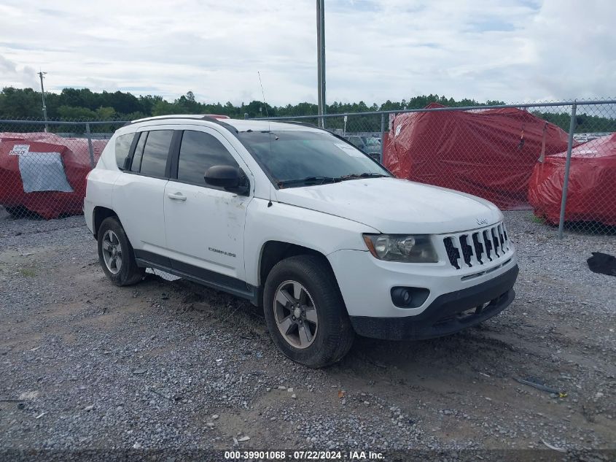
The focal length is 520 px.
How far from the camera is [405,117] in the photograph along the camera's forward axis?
449 inches

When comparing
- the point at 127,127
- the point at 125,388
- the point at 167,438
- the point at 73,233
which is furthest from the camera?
the point at 73,233

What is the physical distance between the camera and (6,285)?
6426 mm

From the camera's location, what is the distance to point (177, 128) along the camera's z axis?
517cm

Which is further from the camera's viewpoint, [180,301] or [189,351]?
[180,301]

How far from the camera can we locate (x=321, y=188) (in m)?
4.10

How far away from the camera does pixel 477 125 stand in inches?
429

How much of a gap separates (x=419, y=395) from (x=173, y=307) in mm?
2865

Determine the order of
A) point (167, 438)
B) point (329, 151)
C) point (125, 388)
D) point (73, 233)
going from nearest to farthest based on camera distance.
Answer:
point (167, 438)
point (125, 388)
point (329, 151)
point (73, 233)

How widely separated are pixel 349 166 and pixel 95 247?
214 inches

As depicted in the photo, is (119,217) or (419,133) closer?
(119,217)

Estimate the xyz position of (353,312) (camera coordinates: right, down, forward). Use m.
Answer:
(0.31, 0.56, 3.56)

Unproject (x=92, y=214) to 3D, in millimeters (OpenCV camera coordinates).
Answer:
(-2552, -198, 6180)

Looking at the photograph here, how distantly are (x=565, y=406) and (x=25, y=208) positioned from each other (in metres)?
10.8

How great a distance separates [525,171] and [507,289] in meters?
7.78

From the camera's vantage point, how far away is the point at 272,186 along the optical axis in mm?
4145

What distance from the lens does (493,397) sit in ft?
11.8

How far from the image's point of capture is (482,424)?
129 inches

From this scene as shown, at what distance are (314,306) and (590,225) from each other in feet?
21.4

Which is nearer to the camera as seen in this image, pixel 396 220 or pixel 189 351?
pixel 396 220

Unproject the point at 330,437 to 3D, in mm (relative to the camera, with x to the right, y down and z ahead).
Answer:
(137, 1254, 3176)

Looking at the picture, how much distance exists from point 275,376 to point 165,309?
1.96 meters

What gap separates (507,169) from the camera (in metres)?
11.0
